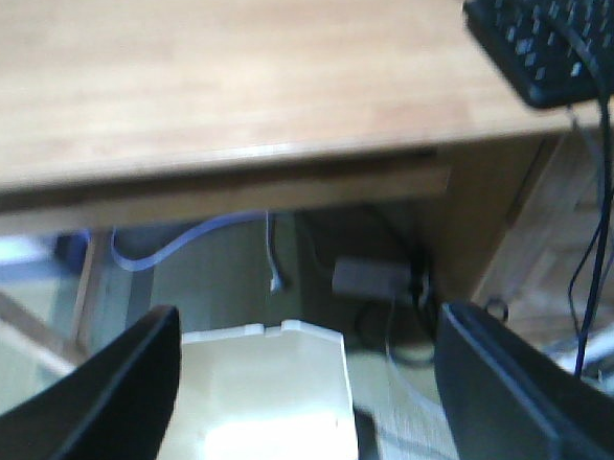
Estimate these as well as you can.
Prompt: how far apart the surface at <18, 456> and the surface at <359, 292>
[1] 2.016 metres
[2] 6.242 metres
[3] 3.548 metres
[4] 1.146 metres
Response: [4] 1.146 metres

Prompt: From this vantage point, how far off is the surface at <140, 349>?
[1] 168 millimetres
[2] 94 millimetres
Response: [2] 94 millimetres

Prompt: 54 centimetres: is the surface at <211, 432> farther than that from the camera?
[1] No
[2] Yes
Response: [2] Yes

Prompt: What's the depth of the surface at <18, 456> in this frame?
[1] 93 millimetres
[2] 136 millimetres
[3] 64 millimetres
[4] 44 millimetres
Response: [3] 64 millimetres

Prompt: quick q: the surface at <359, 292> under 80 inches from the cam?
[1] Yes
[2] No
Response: [1] Yes

